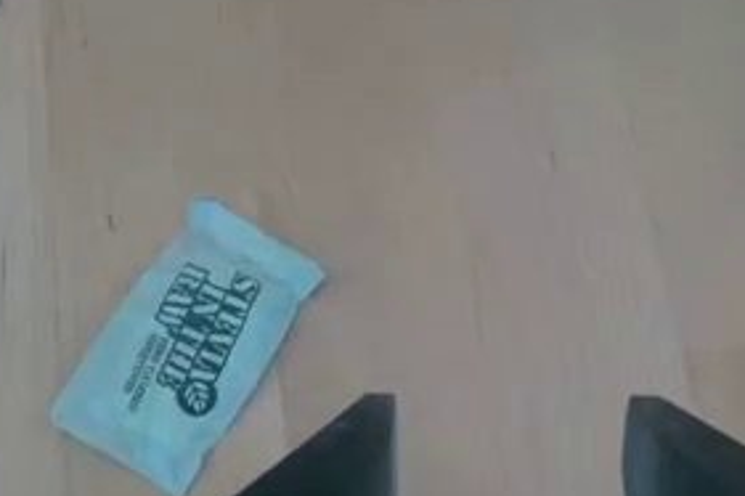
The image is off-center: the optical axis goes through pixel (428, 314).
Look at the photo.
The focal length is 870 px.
Estimate the camera-relative 3D coordinates of the pale green packet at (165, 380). Units: millimetres. Axes: x right, y down, z forward.
[-55, 16, 185]

